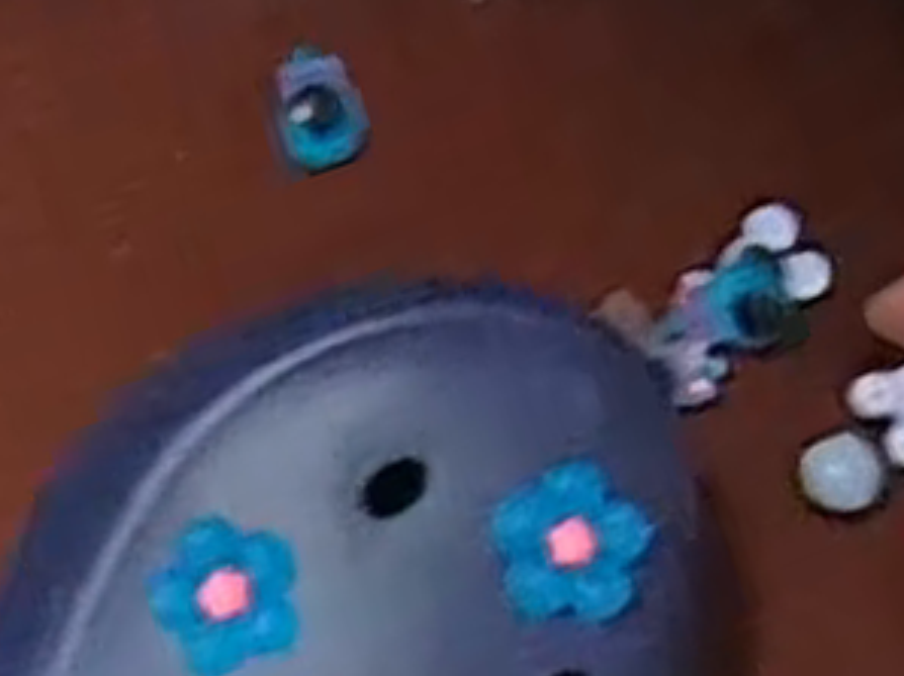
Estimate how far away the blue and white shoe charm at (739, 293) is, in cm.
43.0
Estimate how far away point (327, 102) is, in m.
0.444
